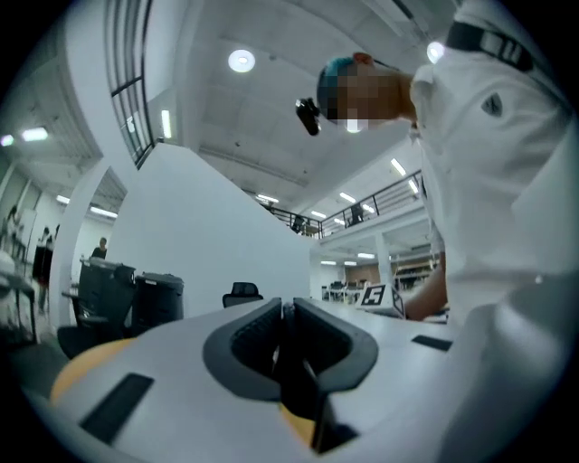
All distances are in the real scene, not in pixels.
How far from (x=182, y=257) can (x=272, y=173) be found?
16.597ft

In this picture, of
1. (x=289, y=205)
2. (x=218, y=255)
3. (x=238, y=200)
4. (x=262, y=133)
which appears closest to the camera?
(x=218, y=255)

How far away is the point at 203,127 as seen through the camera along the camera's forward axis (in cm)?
379.3

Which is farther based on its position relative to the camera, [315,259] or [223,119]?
[315,259]

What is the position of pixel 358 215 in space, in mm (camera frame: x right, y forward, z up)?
(2473, 4416, 533)

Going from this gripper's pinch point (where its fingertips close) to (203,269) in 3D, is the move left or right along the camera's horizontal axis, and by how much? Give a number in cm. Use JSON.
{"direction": "left", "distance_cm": 136.5}

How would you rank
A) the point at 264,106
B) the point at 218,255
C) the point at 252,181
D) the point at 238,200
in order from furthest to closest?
1. the point at 252,181
2. the point at 264,106
3. the point at 238,200
4. the point at 218,255

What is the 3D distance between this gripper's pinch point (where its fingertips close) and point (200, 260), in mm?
2381

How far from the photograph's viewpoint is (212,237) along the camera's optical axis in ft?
7.149

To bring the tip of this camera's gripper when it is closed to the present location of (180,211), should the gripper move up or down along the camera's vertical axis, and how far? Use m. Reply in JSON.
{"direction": "up", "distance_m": 0.398}

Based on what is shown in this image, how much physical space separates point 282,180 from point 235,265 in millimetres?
4965

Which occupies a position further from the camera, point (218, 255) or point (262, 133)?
point (262, 133)

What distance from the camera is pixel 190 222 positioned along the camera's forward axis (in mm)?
2051

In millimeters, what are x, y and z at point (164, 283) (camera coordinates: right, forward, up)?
(-1339, 1131, -573)

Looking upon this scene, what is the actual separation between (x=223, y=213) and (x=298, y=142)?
383.9cm

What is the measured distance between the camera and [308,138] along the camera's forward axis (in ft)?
13.823

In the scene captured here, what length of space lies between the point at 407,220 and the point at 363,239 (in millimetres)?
1487

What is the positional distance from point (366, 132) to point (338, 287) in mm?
6830

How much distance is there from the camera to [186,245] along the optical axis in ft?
6.323

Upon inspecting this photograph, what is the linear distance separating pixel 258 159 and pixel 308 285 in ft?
16.719

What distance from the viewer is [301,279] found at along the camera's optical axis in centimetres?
283.6

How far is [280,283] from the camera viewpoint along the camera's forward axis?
2.555 m

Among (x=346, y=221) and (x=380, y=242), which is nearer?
(x=380, y=242)

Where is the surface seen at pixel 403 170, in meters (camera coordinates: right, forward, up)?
(3.990, 3.662, 2.097)

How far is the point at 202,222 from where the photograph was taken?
215.6 cm

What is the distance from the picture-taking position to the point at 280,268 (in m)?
2.656

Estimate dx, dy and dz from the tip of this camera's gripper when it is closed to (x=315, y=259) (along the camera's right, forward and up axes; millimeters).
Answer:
(1271, 6030, -1287)
